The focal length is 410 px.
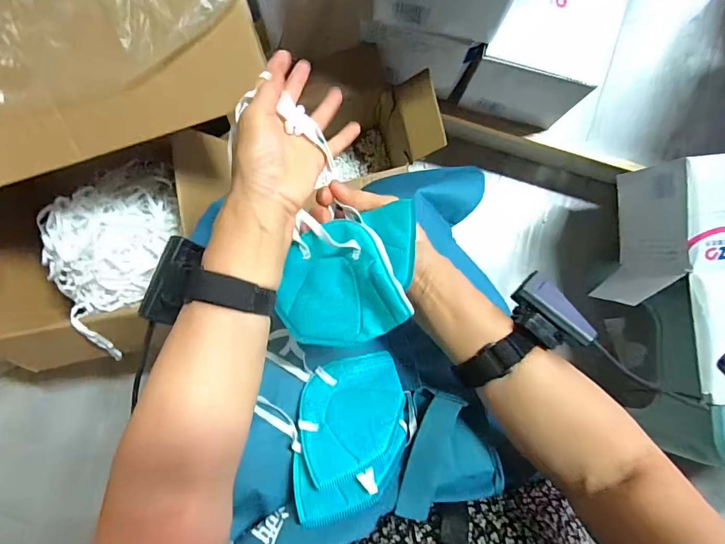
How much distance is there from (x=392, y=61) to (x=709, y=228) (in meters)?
0.57

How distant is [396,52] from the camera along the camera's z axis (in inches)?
28.19

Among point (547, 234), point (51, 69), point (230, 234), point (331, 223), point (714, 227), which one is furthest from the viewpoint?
point (547, 234)

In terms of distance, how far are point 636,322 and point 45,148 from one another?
3.356 ft

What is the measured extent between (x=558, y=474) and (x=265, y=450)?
0.27 metres

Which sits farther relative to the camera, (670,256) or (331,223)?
(670,256)

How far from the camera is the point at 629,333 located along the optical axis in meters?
0.87

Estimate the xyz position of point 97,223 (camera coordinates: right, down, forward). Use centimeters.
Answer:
(-39.2, -7.2, 59.7)

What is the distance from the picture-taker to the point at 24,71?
0.43m

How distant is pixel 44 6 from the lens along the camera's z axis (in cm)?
41.8

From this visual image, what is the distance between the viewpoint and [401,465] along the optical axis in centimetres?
37.5

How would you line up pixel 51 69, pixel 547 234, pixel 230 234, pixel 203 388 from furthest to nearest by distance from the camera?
pixel 547 234 → pixel 51 69 → pixel 230 234 → pixel 203 388

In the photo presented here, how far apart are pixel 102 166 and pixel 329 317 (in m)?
0.56

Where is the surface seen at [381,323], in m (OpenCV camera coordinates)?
(0.015, 0.042, 0.331)

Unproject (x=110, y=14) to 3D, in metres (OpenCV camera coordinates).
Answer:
(-0.267, -0.272, 0.428)

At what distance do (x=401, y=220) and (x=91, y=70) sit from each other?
38.7 centimetres

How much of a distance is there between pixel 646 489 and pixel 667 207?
0.54 metres

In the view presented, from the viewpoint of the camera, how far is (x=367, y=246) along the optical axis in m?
0.33

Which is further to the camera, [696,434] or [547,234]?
[547,234]

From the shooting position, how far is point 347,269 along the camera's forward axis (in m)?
0.35

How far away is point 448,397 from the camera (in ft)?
1.26

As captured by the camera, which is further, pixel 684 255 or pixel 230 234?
pixel 684 255

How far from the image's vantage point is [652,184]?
704 millimetres
